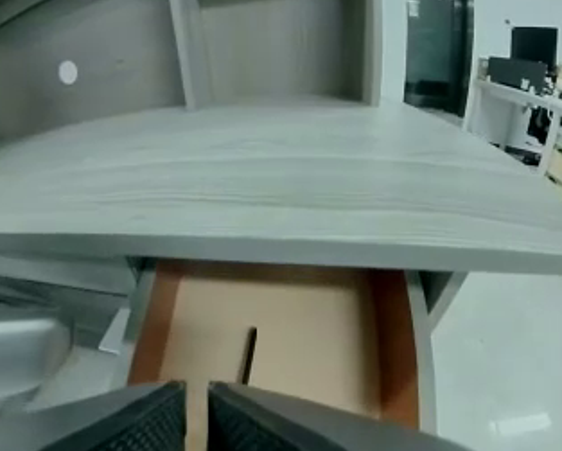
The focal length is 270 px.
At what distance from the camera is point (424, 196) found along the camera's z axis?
12.9 cm

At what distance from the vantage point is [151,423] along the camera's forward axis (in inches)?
2.60

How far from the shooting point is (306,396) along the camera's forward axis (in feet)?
0.579

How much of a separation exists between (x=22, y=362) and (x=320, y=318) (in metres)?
0.199

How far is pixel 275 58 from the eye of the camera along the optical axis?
439 millimetres

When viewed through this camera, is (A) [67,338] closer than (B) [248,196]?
Yes

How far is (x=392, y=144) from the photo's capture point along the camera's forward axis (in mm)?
203

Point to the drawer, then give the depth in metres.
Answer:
(316, 338), 0.204 metres

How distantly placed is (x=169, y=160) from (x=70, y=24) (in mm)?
517

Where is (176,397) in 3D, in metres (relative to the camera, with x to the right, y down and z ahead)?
(-0.036, 0.065, 0.084)

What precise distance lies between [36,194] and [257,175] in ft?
0.497

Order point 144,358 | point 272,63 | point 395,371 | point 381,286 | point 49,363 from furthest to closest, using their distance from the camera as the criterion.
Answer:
point 272,63
point 381,286
point 395,371
point 144,358
point 49,363

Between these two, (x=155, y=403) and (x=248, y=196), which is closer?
(x=155, y=403)

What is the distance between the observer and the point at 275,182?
0.137m

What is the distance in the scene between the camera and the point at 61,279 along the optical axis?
164 millimetres

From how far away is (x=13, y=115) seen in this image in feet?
1.434

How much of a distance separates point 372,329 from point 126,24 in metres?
0.596

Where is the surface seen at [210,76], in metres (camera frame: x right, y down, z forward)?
(-0.110, -0.267, 0.446)
